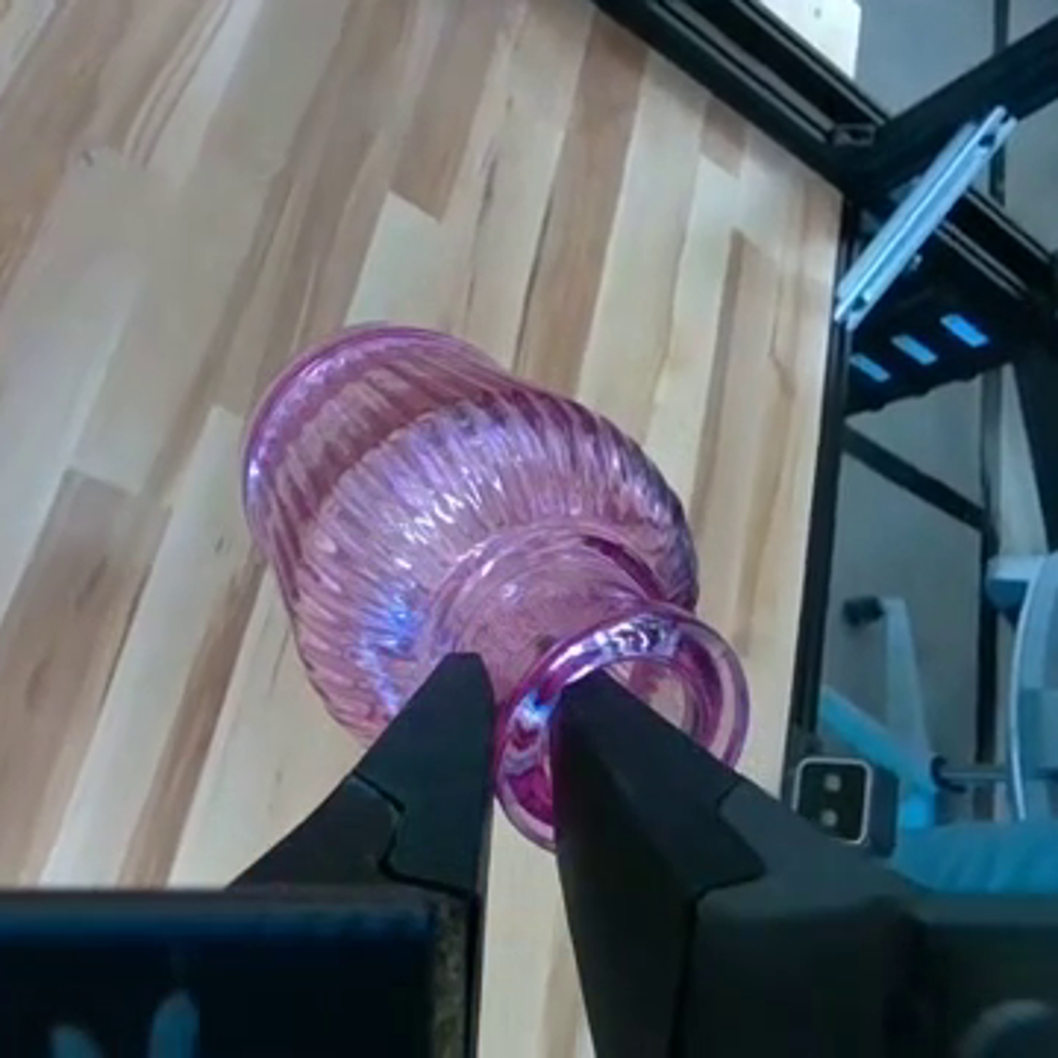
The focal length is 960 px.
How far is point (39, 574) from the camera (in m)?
0.357
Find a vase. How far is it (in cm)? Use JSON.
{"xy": [465, 515], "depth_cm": 12.2}
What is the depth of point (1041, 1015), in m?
0.036
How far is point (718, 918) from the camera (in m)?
0.060
